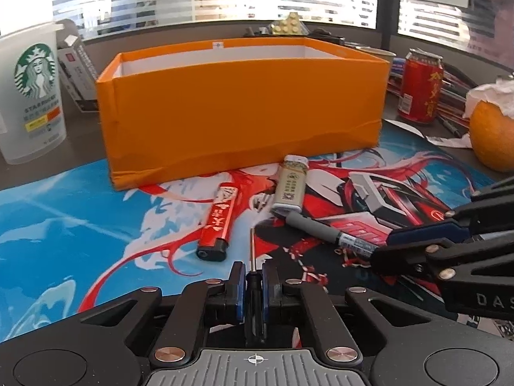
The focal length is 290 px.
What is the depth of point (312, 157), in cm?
30.6
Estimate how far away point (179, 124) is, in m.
0.24
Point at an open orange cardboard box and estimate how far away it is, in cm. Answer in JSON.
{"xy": [241, 114], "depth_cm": 24.9}
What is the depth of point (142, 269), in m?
0.18
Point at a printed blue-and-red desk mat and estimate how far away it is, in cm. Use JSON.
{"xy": [40, 224], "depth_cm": 21.2}
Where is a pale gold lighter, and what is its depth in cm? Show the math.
Location: (290, 185)
Opposite edges: (276, 182), (305, 187)
Apparent span = sqrt((305 - 276)^2 + (187 - 182)^2) = 29 px
Real span ≈ 2.5 cm
Depth = focal length * real span / apparent span = 290 * 2.5 / 29 = 25.0 cm
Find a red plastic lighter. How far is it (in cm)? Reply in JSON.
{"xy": [219, 224], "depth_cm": 20.4}
